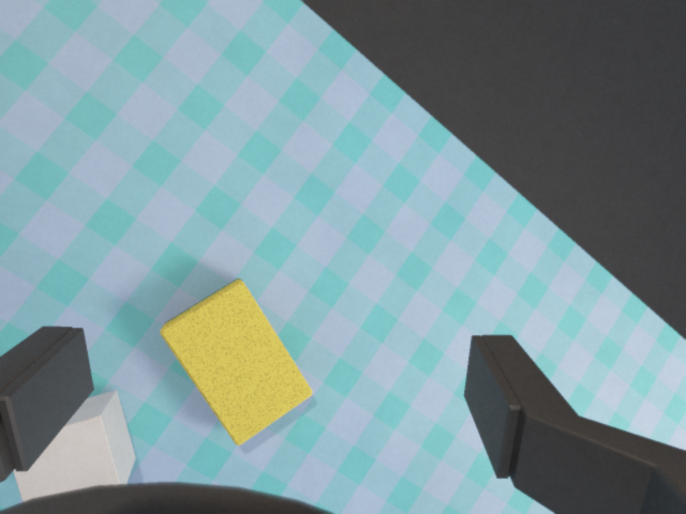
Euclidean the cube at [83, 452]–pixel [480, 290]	34.8 cm.
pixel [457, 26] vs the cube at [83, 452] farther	Pixel [457, 26].
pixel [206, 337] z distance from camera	36.0 cm.
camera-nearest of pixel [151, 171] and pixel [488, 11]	Pixel [151, 171].
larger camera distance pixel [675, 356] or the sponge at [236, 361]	Pixel [675, 356].
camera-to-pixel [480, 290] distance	45.5 cm.
